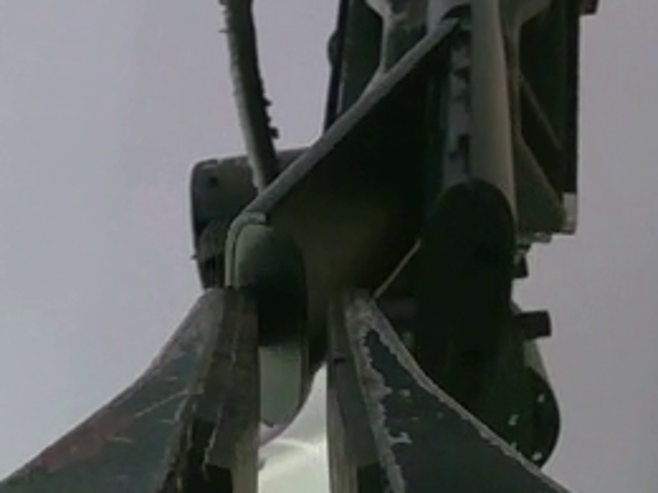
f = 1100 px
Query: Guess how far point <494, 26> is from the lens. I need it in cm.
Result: About 18.0 cm
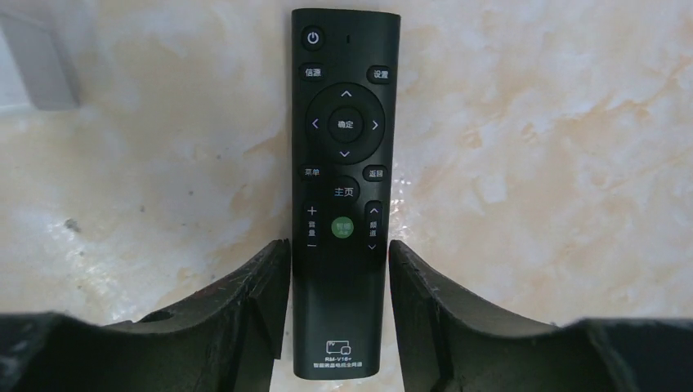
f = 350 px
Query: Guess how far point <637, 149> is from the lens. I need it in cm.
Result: About 18.0 cm
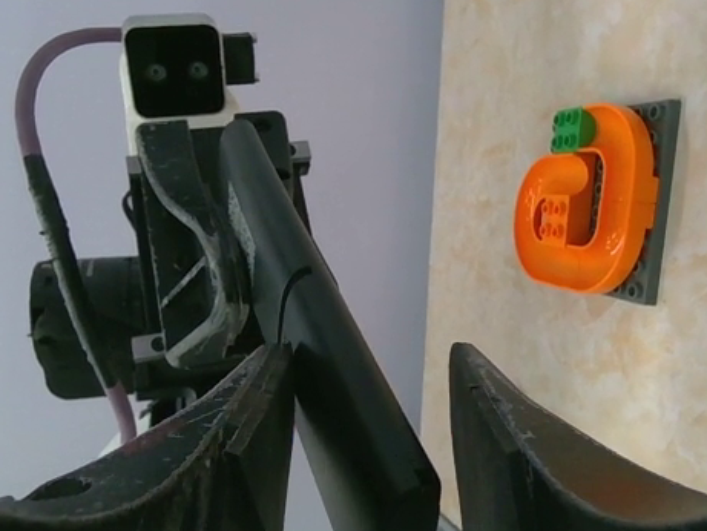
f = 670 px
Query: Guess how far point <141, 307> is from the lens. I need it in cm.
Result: About 33.0 cm
